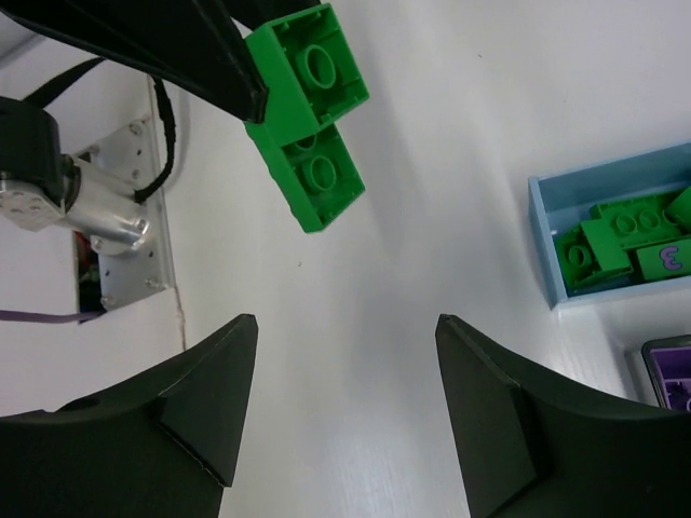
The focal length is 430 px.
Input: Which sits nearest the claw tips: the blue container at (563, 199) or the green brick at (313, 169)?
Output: green brick
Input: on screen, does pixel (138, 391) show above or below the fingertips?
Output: below
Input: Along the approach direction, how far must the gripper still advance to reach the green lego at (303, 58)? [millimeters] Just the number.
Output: 47
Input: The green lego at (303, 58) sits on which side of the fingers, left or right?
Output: left
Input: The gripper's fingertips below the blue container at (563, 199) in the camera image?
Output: yes
